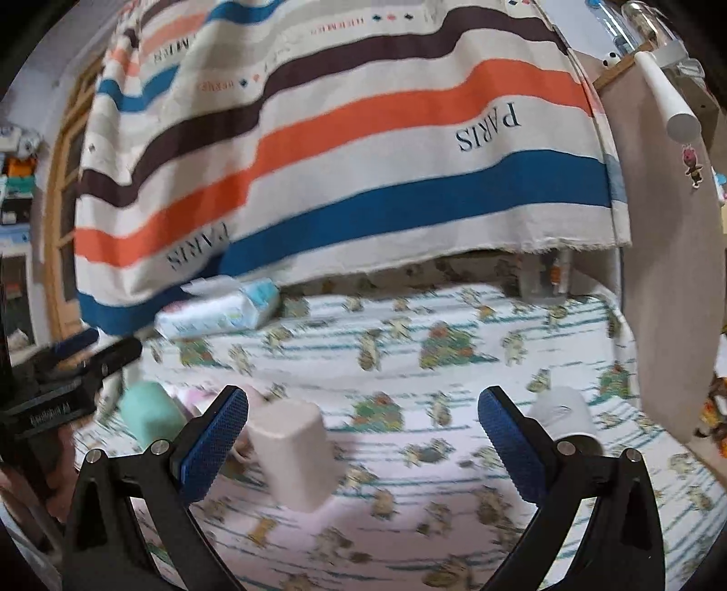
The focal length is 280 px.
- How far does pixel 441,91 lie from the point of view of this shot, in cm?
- About 30.8 cm.
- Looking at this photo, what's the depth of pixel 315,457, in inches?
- About 9.1 in.
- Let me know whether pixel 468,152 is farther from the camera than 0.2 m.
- Yes.
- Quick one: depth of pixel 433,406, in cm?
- About 36.7 cm.
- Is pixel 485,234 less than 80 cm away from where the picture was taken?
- Yes.
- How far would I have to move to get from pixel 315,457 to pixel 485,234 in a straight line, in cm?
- About 34.5 cm.
